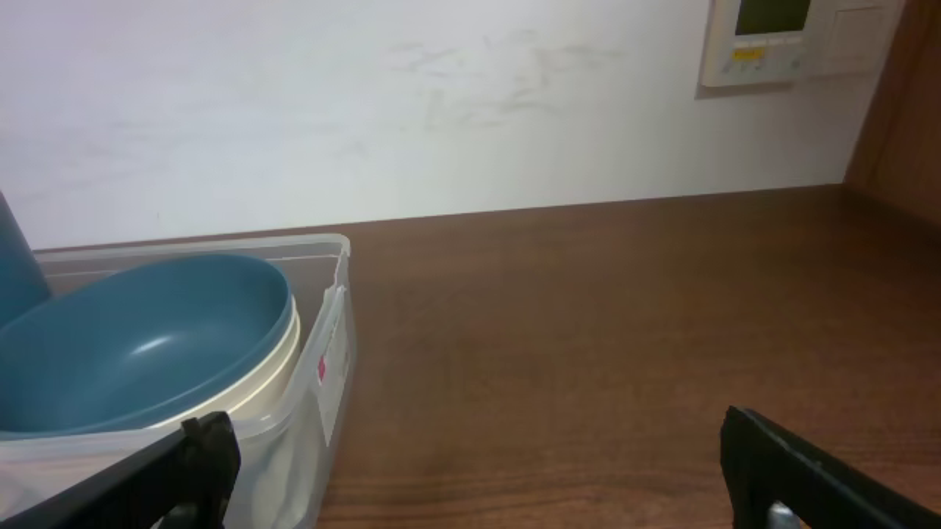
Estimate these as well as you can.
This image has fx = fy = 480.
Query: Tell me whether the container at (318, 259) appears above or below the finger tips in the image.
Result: Above.
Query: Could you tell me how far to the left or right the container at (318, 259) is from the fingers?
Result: Left: 4.3 inches.
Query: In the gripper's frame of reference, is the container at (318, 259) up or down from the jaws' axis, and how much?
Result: Down: 2.8 inches.
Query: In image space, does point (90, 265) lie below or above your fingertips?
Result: Above.
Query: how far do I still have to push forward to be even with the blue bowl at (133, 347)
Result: About 8.2 inches.
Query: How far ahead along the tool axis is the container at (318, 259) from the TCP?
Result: About 9.7 inches.
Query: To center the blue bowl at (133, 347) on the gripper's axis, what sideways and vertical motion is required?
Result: Left: 9.4 inches and down: 4.9 inches.
